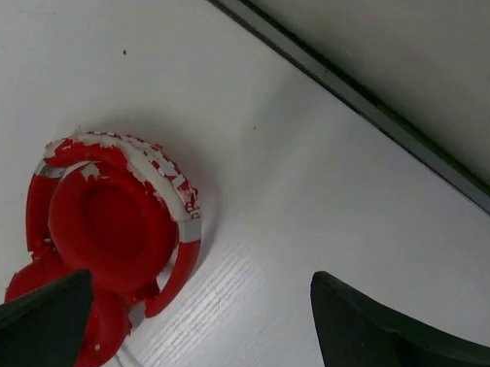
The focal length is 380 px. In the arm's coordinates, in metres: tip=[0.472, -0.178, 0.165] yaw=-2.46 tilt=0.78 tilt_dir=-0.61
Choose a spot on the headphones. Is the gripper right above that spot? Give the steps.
Headphones: pixel (112, 207)
Spot straight below the gripper: (257, 232)
Error right in the picture ≈ -0.088 m
Error up in the picture ≈ 0.020 m
Picture right, in the arm's axes = (cos(yaw), sin(yaw)) = (cos(-2.46), sin(-2.46)) = (-0.777, -0.630)
Picture up, in the arm's axes = (-sin(yaw), cos(yaw)) = (0.630, -0.777)
Move = error right * picture right + error up * picture up = -0.088 * (-0.777, -0.630) + 0.020 * (0.630, -0.777) = (0.081, 0.040) m
Target = tip + move = (0.472, -0.178) + (0.081, 0.040) = (0.553, -0.138) m
Distance to move = sqrt(0.081^2 + 0.040^2) = 0.090 m
Lined up (within 0.02 m)? 0.090 >= 0.02, so no
